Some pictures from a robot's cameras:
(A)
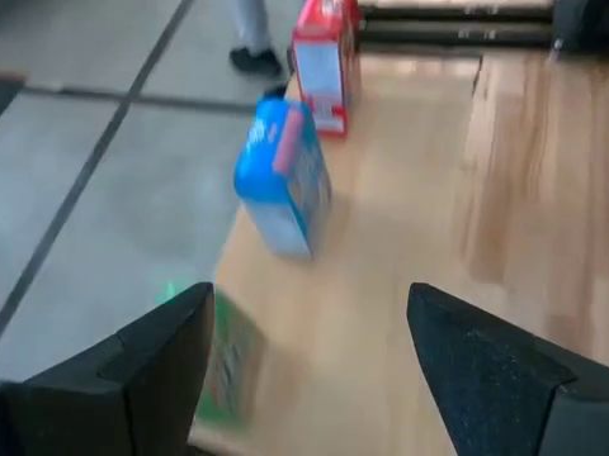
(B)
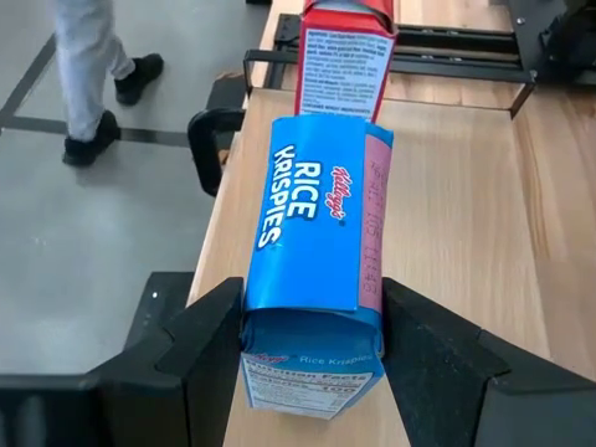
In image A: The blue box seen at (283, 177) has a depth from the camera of 0.27 m.
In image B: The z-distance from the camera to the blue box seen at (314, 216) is 0.10 m.
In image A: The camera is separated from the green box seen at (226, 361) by 0.26 m.
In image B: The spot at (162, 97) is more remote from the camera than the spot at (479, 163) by 1.46 m.
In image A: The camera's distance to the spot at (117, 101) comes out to 2.07 m.
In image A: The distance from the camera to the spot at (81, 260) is 1.66 m.
